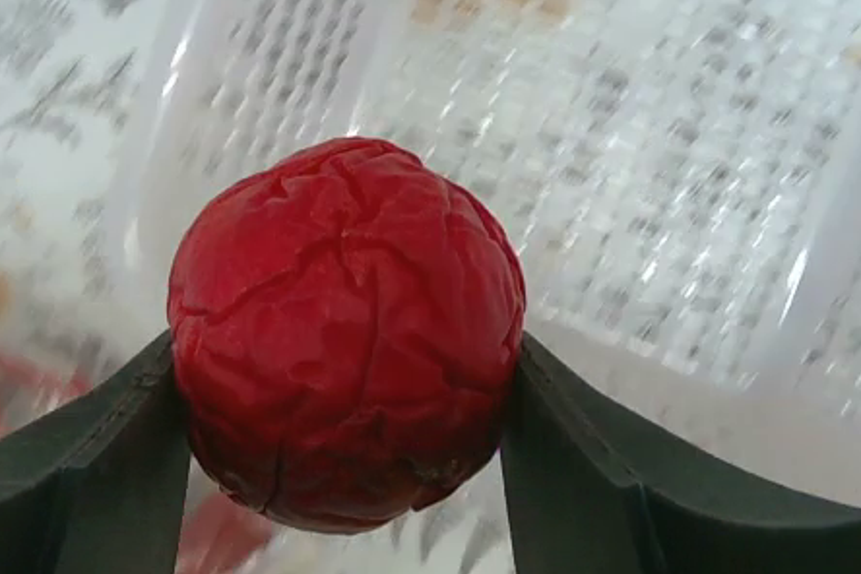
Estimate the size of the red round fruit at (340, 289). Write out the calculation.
True size ≈ 6.2 cm
Edge pixels: (310, 150), (392, 519)
Apparent size = √((392 − 310)² + (519 − 150)²) = 378 px
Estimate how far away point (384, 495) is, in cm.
11.4
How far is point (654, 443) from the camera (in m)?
0.09
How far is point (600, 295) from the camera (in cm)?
30.0
